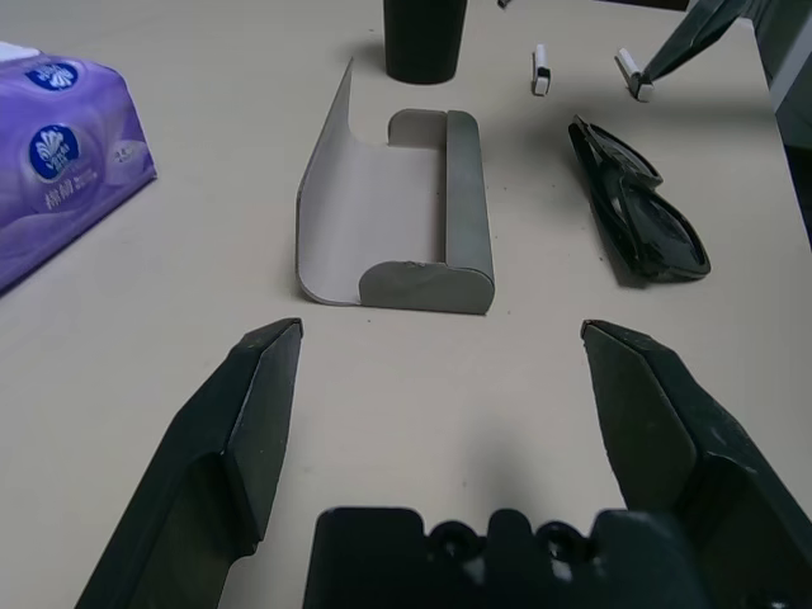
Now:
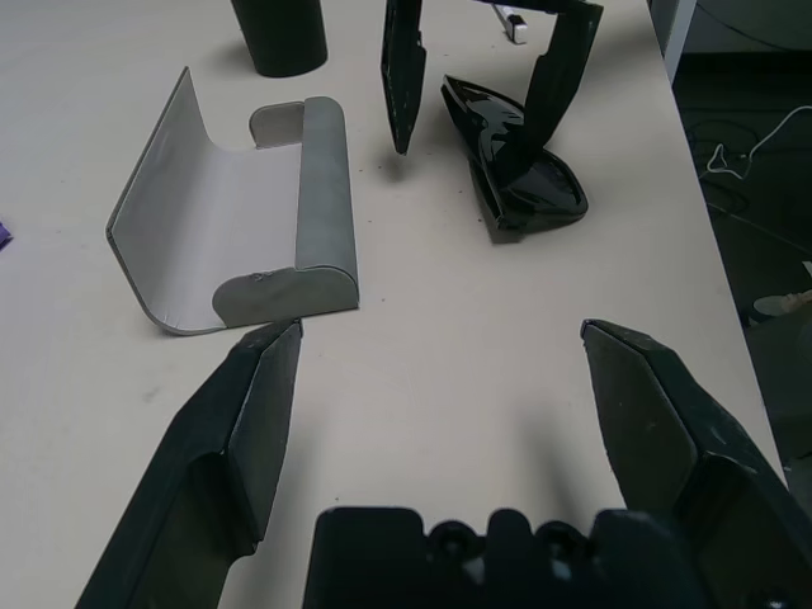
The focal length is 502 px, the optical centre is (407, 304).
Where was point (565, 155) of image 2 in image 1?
[687, 215]
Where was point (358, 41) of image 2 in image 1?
[485, 65]
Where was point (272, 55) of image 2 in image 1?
[405, 60]
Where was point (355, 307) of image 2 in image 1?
[483, 314]
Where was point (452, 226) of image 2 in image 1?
[578, 258]
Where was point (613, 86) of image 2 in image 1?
[734, 160]
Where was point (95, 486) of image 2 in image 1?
hidden
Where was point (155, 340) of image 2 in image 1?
[293, 302]
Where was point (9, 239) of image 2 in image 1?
[154, 178]
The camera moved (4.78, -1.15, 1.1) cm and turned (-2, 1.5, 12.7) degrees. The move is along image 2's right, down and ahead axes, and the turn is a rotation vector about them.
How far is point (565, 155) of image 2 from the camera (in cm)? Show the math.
Match in image 1: (687, 215)
Lens distortion: small
With the camera's turn undone = (687, 215) rotated by (2, -1.5, -12.7) degrees = (644, 140)
Disparity in x = 644 − 565 = 79 px
Pixels from centre = 644 − 407 = 237 px
Depth = (focal length × move right − pixels from centre × move ahead) / disparity = (502 × 4.78 − 237 × 1.1) / 79 = (2399.56 − 260.7) / 79 = 2138.86 / 79 = 27.1 cm
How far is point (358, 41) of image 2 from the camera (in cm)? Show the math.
Match in image 1: (485, 65)
Lens distortion: small
With the camera's turn undone = (485, 65) rotated by (2, -1.5, -12.7) degrees = (416, 34)
Disparity in x = 416 − 358 = 58 px
Pixels from centre = 416 − 407 = 9 px
Depth = (focal length × move right − pixels from centre × move ahead) / disparity = (502 × 4.78 − 9 × 1.1) / 58 = (2399.56 − 9.9) / 58 = 2389.66 / 58 = 41.2 cm
